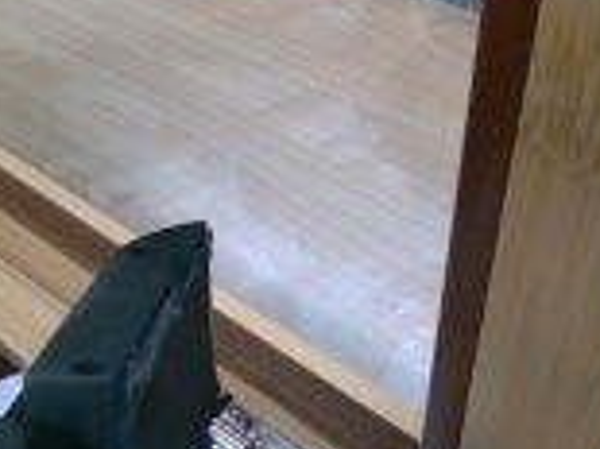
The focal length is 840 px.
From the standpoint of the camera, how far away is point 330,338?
0.247m

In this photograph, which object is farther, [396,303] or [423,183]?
[423,183]

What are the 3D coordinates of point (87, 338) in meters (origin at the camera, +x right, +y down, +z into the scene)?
(-0.019, 0.010, 0.076)

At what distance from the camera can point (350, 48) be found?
32.2 centimetres

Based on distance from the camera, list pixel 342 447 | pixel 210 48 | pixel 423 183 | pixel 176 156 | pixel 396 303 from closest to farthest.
pixel 342 447, pixel 396 303, pixel 423 183, pixel 176 156, pixel 210 48

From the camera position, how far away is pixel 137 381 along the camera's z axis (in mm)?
72

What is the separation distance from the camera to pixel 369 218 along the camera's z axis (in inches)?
10.70

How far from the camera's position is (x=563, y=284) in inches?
2.96

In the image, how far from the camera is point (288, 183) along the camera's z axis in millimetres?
287

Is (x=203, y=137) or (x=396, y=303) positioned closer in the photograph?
(x=396, y=303)

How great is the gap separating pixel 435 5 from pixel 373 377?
161 millimetres

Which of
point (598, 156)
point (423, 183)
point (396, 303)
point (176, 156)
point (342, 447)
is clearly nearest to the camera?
point (598, 156)

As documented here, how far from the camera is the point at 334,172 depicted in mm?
286

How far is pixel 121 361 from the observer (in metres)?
0.072

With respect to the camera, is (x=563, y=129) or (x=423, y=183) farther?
(x=423, y=183)

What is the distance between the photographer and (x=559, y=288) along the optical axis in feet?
0.248

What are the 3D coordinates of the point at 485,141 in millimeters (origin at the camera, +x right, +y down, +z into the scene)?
(16, -7, 73)

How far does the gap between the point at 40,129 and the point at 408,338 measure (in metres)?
0.167

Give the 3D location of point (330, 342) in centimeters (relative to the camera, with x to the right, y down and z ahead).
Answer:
(1.0, 3.5, 24.7)

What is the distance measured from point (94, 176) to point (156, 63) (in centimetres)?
5.8

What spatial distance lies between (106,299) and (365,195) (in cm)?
19.9

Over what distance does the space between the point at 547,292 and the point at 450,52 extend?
0.810 ft

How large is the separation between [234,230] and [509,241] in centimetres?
20.7
